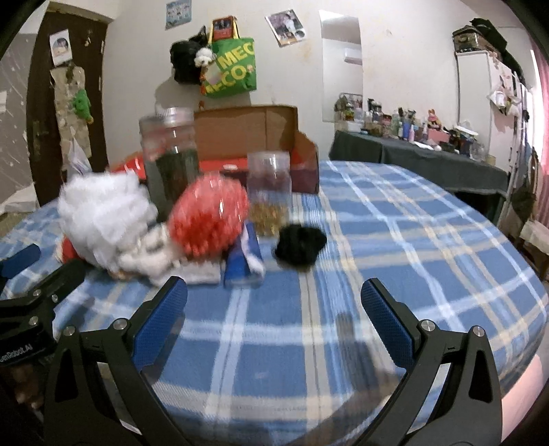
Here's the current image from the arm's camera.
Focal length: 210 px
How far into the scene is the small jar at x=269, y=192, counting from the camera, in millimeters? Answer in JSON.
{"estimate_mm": 192}
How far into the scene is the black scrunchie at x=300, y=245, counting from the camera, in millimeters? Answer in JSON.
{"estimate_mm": 157}
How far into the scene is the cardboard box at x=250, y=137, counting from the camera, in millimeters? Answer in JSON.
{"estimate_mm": 508}
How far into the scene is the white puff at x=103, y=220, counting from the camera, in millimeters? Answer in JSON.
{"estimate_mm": 122}
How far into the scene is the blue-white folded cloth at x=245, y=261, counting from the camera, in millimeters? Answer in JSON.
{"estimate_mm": 154}
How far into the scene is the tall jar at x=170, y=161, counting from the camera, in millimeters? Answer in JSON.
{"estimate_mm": 169}
